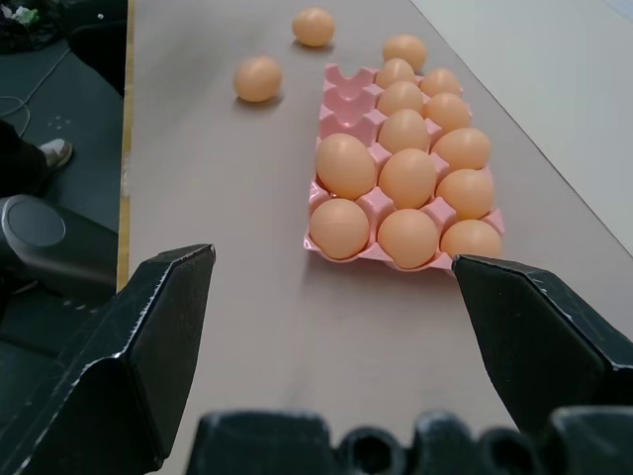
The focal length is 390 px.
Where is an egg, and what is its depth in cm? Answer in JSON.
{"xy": [339, 223], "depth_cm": 24.2}
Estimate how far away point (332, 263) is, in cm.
27.3
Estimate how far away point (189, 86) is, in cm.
38.4
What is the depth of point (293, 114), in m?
0.37
